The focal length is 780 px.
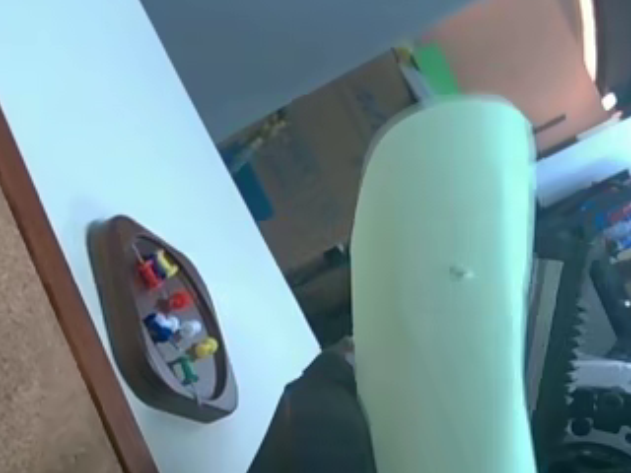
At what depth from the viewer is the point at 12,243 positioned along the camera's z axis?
9.79 inches

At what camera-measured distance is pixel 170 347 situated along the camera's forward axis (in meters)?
0.331

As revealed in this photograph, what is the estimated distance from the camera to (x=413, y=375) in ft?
0.234

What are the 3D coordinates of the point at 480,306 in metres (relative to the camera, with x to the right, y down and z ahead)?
(0.016, 0.007, 0.074)

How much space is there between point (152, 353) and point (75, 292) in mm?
54

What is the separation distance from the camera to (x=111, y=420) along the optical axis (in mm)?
251

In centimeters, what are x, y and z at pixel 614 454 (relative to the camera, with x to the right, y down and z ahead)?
(6.6, 4.8, 17.0)

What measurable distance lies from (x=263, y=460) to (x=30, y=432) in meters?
0.164

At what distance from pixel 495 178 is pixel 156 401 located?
0.252 m

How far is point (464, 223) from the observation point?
0.080 m

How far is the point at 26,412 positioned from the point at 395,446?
0.563 ft

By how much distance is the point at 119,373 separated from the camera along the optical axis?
0.998 ft

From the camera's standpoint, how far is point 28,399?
0.709 feet

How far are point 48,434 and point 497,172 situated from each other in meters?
0.174

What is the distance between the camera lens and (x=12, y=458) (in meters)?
0.197

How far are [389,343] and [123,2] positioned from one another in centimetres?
53.9

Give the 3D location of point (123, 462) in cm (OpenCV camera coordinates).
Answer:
(-6.3, 7.4, 24.7)

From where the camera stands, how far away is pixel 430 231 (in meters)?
0.079
